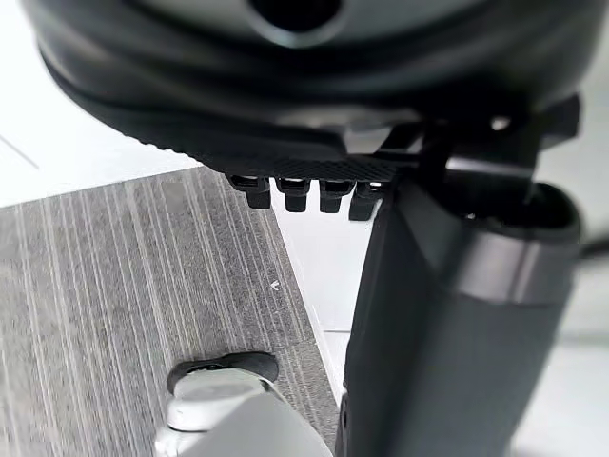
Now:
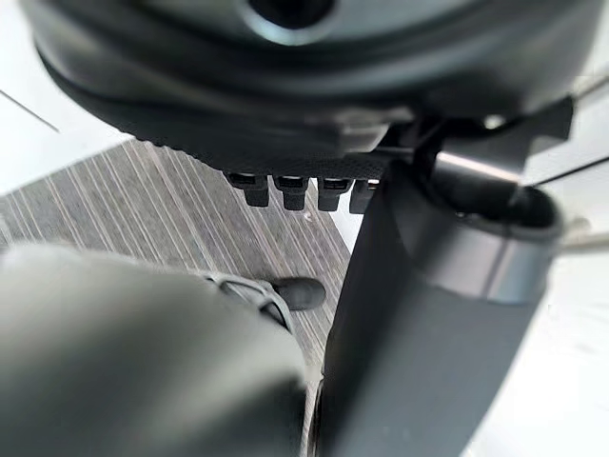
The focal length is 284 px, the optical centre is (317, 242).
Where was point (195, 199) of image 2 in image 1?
[161, 250]
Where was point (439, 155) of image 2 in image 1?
moved
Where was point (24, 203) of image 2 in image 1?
out of view
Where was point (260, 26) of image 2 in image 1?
moved
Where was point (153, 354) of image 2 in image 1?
out of view
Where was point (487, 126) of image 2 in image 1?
moved
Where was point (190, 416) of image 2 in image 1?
out of view
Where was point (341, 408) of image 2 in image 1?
on the gripper
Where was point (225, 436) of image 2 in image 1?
out of view
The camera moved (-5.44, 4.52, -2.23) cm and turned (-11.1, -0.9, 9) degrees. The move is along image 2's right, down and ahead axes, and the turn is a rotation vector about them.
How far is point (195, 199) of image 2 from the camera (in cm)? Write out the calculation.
In image 1: (161, 250)
Lens distortion: small
With the camera's turn undone = (161, 250) rotated by (11.1, 0.9, -9) degrees = (165, 219)
Parallax in x = 165 - 195 = -30 px
Pixels from centre = 165 - 317 = -152 px
Depth = (focal length * move right - pixels from centre * move ahead) / parallax = (284 * (-5.44) - (-152) * (-2.23)) / (-30) = (-1544.96 - 338.96) / (-30) = -1883.92 / (-30) = 62.8 cm
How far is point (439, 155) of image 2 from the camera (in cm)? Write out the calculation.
In image 1: it moved, so can't triangulate
Depth: about 4.7 cm
